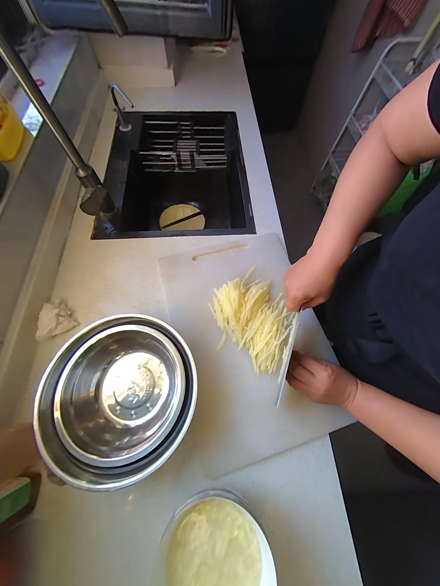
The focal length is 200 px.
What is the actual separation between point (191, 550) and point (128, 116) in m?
1.123

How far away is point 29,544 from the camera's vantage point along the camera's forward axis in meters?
0.315

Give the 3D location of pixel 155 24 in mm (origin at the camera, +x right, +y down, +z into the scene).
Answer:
(-177, -742, 549)

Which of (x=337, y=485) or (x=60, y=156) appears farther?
(x=60, y=156)

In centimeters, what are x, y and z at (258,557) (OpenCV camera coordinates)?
(5.1, 34.7, 26.1)

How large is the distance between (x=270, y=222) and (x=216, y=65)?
2.758 ft

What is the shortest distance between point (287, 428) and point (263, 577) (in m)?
0.176

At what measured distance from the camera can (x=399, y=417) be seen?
27.7cm

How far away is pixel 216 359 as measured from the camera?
41.7 centimetres

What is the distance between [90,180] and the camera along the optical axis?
0.474 m

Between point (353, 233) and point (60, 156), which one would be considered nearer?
point (353, 233)

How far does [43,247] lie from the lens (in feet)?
1.546

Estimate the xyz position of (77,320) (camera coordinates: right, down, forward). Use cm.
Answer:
(-32.3, 6.2, 45.2)

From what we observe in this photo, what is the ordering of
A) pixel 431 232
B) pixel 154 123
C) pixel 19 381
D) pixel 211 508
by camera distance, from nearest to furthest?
1. pixel 431 232
2. pixel 211 508
3. pixel 19 381
4. pixel 154 123

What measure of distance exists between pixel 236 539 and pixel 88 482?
8.60 inches

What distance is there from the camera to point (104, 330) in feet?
1.255

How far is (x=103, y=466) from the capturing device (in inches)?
11.66

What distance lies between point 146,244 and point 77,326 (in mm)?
259

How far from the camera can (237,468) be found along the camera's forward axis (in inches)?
13.62

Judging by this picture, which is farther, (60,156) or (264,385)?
(60,156)

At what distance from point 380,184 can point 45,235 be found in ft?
2.241

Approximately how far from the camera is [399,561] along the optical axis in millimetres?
633

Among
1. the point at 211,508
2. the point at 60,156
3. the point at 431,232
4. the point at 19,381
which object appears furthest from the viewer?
the point at 60,156
